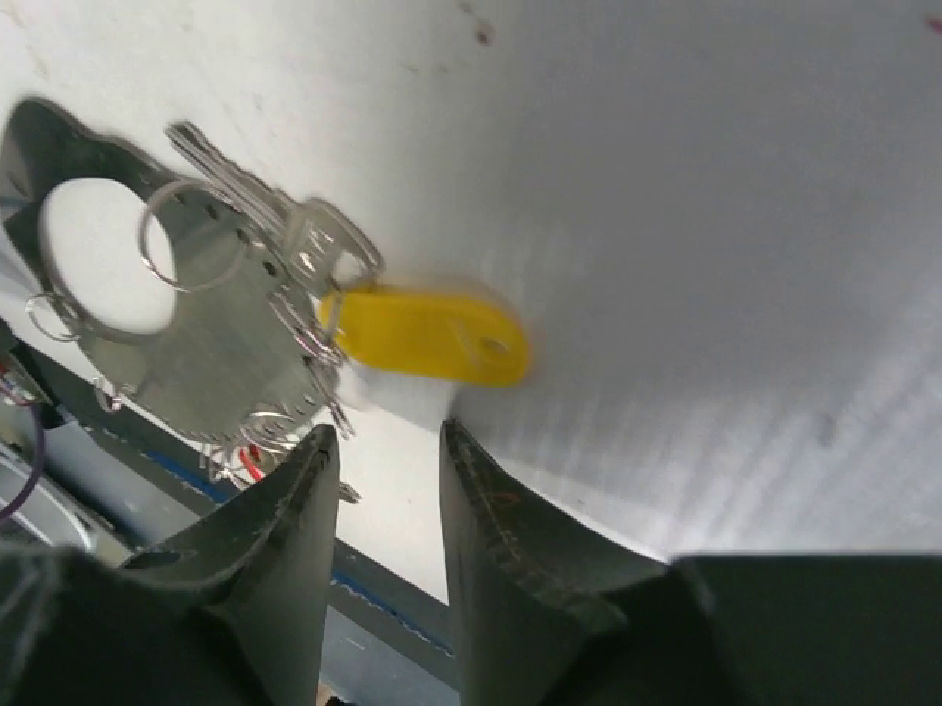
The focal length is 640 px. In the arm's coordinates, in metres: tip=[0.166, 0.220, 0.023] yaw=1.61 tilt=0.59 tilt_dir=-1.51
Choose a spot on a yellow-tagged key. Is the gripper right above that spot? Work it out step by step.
Yellow-tagged key: pixel (431, 336)
Going straight down, the gripper lands at: (408, 408)
Offset right in the image: about 0.006 m
Offset up in the image: about 0.035 m
Image right, in the arm's axes = (cos(yaw), sin(yaw)) = (cos(1.61), sin(1.61)) = (-0.039, 0.999)
Image up, in the arm's axes = (-sin(yaw), cos(yaw)) = (-0.999, -0.039)
Move = offset right * image right + offset up * image up = 0.006 * (-0.039, 0.999) + 0.035 * (-0.999, -0.039) = (-0.035, 0.005) m
New position = tip + move = (0.166, 0.220) + (-0.035, 0.005) = (0.131, 0.225) m
Length of the move = sqrt((-0.035)^2 + 0.005^2) = 0.035 m
Lined up (within 0.02 m)? 0.035 >= 0.02, so no
